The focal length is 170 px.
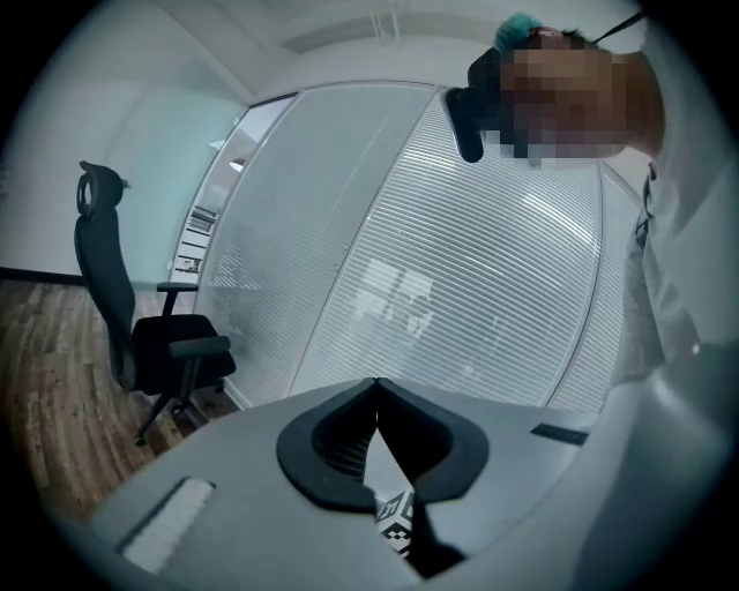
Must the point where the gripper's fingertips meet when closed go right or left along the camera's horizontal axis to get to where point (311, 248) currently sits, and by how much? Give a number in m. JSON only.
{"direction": "left", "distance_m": 0.291}

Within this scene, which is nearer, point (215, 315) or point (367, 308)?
point (367, 308)

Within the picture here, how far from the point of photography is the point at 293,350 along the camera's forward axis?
0.797 m

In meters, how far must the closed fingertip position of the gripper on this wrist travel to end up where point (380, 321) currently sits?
0.595

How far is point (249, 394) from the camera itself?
88.3 centimetres

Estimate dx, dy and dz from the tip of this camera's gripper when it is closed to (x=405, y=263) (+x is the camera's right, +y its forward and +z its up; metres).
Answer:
(0.136, 0.576, 0.180)

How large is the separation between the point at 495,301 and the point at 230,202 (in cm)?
173.7

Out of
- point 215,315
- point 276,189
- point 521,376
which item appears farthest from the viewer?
point 215,315

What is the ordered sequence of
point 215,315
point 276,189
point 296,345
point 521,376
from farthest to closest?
point 215,315 > point 276,189 > point 296,345 > point 521,376

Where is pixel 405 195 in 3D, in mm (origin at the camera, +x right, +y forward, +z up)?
(157, 695, 438)

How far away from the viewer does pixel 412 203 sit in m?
0.687

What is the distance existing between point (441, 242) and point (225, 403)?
5.115 ft

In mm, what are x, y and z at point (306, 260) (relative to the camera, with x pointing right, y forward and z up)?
(-305, 800, 168)

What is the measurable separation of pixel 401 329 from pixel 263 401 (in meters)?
0.921

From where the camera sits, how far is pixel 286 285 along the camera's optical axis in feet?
2.704

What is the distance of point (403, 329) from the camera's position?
67.6cm

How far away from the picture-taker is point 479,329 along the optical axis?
599 millimetres

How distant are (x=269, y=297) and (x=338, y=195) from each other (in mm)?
633

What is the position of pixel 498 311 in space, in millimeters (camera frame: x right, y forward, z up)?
(495, 584, -62)

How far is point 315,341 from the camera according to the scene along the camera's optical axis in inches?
30.43

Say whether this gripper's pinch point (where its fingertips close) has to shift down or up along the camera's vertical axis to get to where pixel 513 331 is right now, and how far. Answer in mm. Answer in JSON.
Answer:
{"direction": "down", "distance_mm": 91}

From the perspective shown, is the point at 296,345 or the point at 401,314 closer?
the point at 401,314

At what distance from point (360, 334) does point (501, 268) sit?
0.633 m

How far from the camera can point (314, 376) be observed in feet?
2.522

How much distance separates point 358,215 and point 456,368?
0.772 metres

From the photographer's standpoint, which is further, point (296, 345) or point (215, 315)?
point (215, 315)

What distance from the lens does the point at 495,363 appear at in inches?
22.55
